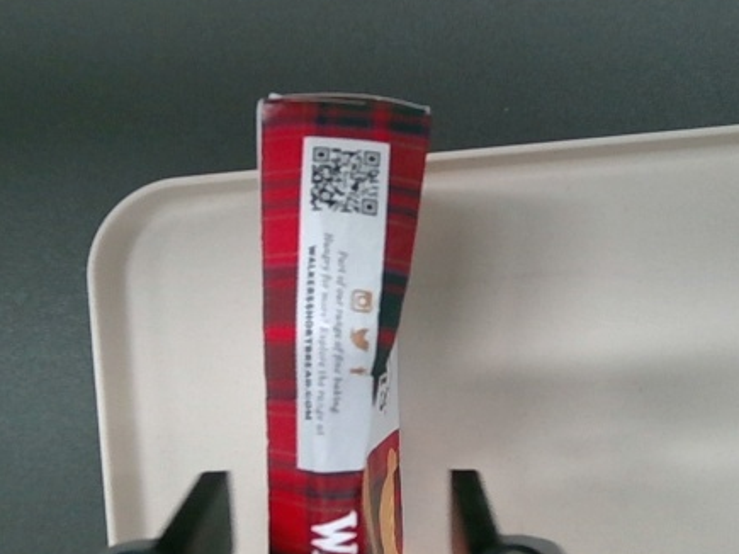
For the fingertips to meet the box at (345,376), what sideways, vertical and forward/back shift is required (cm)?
0 centimetres to the right, 3 centimetres up and 1 centimetre back.
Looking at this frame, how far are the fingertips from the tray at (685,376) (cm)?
16 centimetres.
